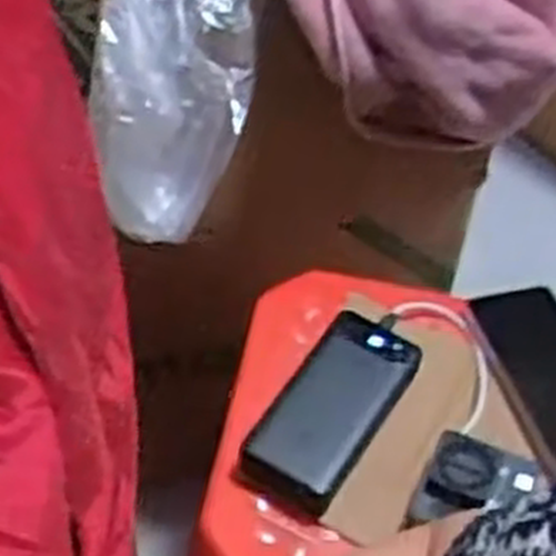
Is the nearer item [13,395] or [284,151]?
[13,395]

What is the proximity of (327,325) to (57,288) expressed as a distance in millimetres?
467

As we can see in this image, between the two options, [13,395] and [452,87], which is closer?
[13,395]

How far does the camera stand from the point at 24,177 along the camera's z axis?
1.685 ft

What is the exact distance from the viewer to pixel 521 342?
0.912m

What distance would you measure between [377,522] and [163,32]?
1.327 ft

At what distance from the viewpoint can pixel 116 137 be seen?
0.747m

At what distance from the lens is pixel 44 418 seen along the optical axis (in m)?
0.444

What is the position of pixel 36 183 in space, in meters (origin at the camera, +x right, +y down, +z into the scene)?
(-0.112, -0.044, 0.515)

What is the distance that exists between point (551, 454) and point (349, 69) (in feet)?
1.059

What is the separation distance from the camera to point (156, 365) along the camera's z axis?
1.150 m

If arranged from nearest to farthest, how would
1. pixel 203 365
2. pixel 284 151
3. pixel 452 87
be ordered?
1. pixel 452 87
2. pixel 284 151
3. pixel 203 365

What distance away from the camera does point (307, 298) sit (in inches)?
36.40

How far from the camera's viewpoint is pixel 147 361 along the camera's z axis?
45.19 inches

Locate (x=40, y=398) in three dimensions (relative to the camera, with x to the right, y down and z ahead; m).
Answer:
(-0.095, 0.048, 0.447)

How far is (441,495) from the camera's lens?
0.778m

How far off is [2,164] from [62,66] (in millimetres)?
80

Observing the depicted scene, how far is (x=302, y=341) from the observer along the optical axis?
36.02 inches

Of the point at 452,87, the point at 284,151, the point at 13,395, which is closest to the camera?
the point at 13,395

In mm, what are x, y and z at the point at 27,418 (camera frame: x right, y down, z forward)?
(-99, 56, 442)

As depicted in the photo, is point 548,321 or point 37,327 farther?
point 548,321

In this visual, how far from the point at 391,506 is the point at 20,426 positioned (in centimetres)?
48.8

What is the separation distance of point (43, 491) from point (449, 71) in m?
0.526
